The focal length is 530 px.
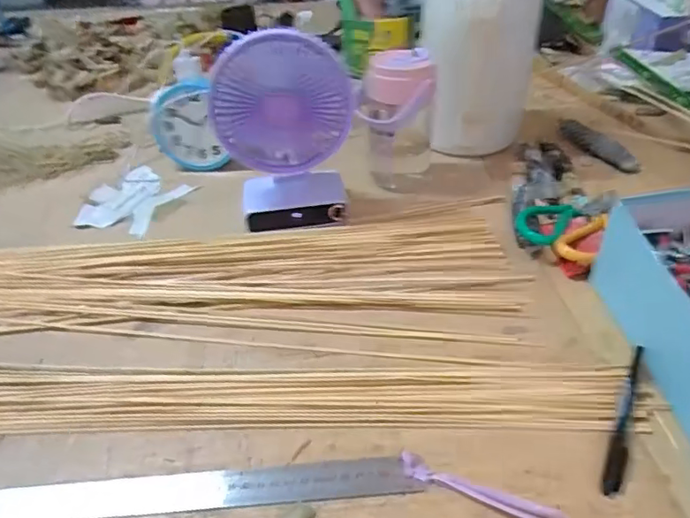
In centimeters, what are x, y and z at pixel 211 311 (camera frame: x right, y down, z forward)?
(-13.4, 5.3, 53.1)

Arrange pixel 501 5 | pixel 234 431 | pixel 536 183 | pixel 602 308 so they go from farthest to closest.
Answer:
pixel 536 183, pixel 501 5, pixel 602 308, pixel 234 431

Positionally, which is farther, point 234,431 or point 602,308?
point 602,308

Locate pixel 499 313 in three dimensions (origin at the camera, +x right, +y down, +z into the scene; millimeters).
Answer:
(151, 53, 520)

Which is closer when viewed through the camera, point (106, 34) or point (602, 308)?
point (602, 308)

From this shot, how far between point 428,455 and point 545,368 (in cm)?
13.9

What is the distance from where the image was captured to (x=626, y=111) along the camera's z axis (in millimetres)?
811

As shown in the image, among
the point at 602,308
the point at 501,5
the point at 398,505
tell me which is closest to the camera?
the point at 398,505

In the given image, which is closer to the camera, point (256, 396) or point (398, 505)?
point (398, 505)

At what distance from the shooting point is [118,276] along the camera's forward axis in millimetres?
577

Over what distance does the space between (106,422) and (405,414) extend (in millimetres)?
248

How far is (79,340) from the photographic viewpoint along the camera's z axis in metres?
0.50

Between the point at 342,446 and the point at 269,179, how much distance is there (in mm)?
356

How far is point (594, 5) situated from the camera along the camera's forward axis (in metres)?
1.13

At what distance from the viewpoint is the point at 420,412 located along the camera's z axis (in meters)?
0.44

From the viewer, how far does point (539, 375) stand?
0.46 m

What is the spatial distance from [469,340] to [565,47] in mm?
784

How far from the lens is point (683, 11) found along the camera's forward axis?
37.07 inches

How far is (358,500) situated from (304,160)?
0.37 m

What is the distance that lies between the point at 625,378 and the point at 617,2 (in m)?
0.93

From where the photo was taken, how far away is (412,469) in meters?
0.39

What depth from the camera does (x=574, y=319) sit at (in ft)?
1.64

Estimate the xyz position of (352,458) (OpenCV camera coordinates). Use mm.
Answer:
(6, 151, 402)
